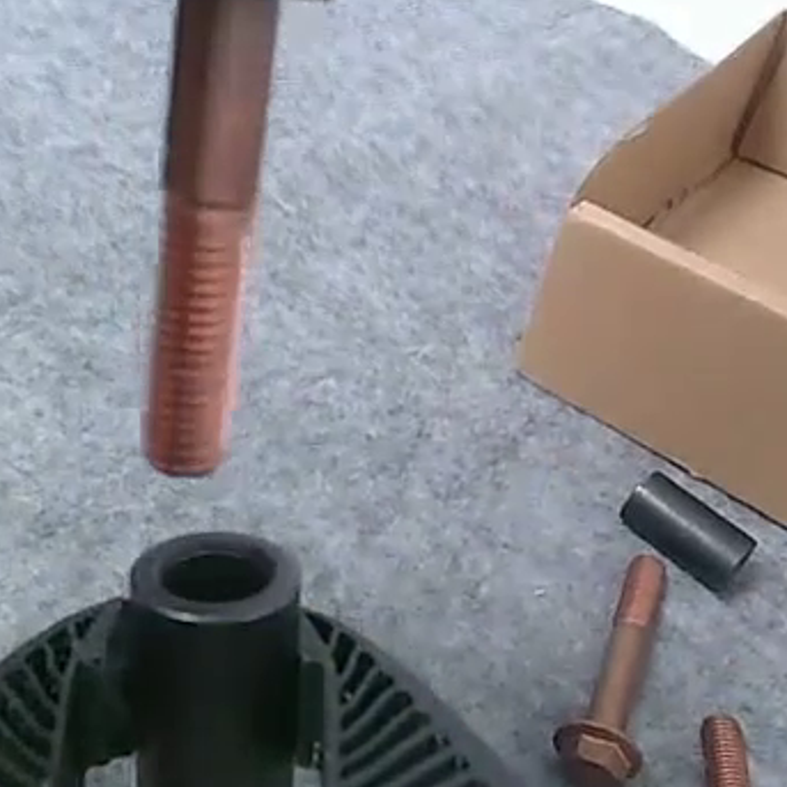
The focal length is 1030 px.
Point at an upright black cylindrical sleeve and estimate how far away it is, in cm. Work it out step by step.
Position in the image: (212, 703)
Edges: (131, 703), (294, 703)
Span in pixels = 294 - 131 = 163 px
Physical span ≈ 1.9 cm
Distance = focal length · physical span / span in pixels = 1030 · 1.9 / 163 = 12.0 cm
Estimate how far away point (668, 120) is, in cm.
35.2
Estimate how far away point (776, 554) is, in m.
0.31
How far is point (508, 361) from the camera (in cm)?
35.4
